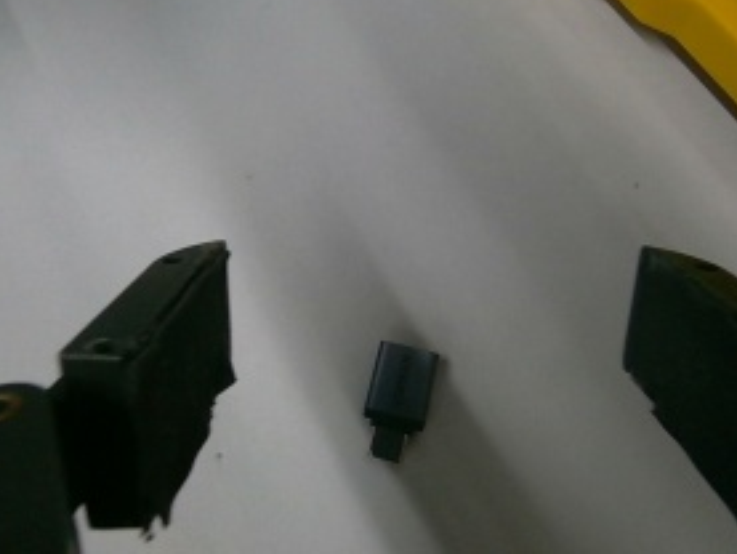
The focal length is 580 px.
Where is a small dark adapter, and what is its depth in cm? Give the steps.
Pixel: (397, 400)
Edge pixels: (385, 460), (409, 348)
Span in the image = √((409 - 385)² + (460 - 348)²) = 115 px
Physical span ≈ 2.6 cm
Distance from the camera = focal length · physical span / span in the image = 580 · 2.6 / 115 = 13.1 cm
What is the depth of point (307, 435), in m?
0.140
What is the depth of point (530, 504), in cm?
13.1
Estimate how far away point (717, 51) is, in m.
0.147
